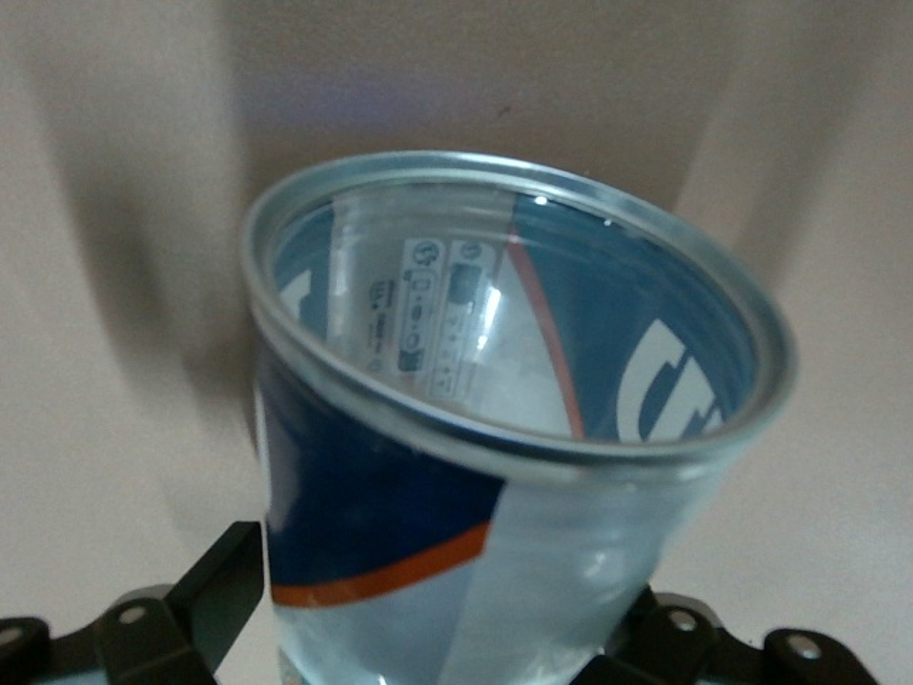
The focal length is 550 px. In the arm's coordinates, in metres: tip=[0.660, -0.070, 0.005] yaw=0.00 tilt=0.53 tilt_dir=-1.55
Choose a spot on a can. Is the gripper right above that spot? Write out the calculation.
Can: pixel (518, 367)
Where the gripper would land: (427, 517)
Gap right in the picture ~ 0.026 m
Gap up in the picture ~ 0.064 m
Picture right, in the arm's axes = (cos(yaw), sin(yaw)) = (cos(0.00), sin(0.00)) = (1.000, 0.000)
Picture up, in the arm's axes = (-sin(yaw), cos(yaw)) = (0.000, 1.000)
Move = gap right * picture right + gap up * picture up = 0.026 * (1.000, 0.000) + 0.064 * (0.000, 1.000) = (0.026, 0.064) m
Goal = tip + move = (0.660, -0.070) + (0.026, 0.064) = (0.686, -0.006) m
Distance to move = sqrt(0.026**2 + 0.064**2) = 0.069 m
Lined up (within 0.02 m)? 0.069 >= 0.02, so no
